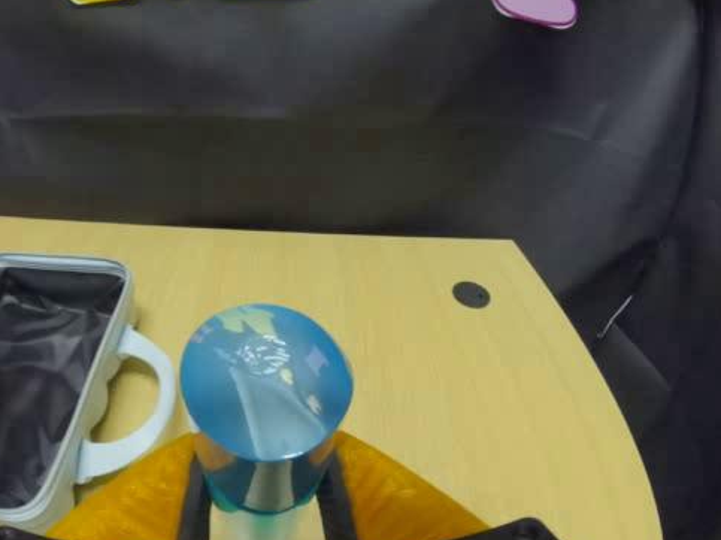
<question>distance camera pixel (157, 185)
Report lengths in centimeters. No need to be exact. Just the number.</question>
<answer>63</answer>
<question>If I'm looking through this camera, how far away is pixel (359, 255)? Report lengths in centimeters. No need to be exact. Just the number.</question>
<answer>66</answer>
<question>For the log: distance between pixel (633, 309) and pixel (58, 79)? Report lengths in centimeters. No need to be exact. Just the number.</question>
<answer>118</answer>
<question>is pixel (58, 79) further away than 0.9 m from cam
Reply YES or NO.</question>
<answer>NO</answer>
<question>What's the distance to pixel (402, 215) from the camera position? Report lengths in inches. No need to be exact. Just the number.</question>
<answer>28</answer>
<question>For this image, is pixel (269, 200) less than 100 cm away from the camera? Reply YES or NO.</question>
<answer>YES</answer>
